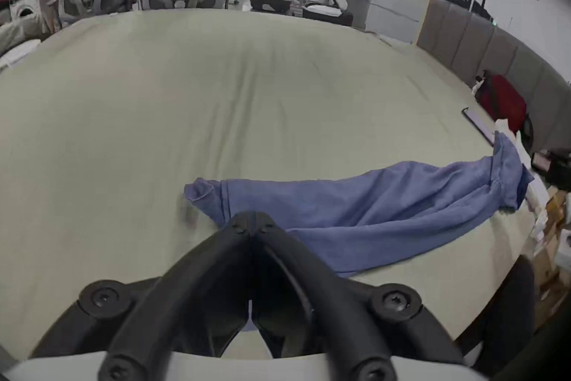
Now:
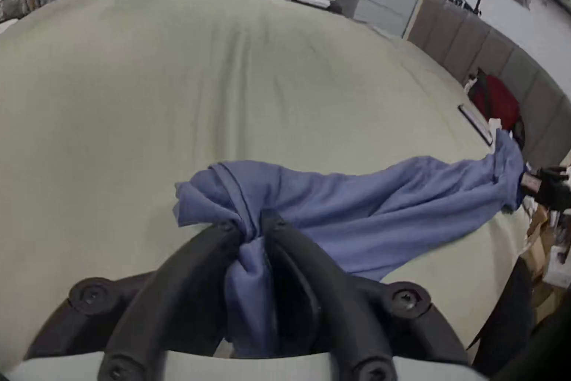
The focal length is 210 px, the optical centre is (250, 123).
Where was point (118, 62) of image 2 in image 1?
[143, 86]
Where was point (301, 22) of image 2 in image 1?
[307, 38]
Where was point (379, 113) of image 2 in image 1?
[376, 123]
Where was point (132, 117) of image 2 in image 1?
[158, 133]
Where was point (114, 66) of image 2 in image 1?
[139, 89]
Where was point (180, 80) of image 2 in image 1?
[197, 102]
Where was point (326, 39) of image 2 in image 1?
[331, 54]
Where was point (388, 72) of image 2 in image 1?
[391, 81]
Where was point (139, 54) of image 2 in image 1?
[160, 78]
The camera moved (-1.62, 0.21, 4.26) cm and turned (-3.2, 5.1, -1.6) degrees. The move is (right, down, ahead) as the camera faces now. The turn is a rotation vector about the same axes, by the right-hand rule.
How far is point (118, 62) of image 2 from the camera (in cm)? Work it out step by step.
Match in image 1: (143, 86)
Lens distortion: too large to triangulate
Depth ≈ 25.6 cm
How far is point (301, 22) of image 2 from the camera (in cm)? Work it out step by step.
Match in image 1: (307, 38)
Lens distortion: too large to triangulate
Depth ≈ 57.0 cm
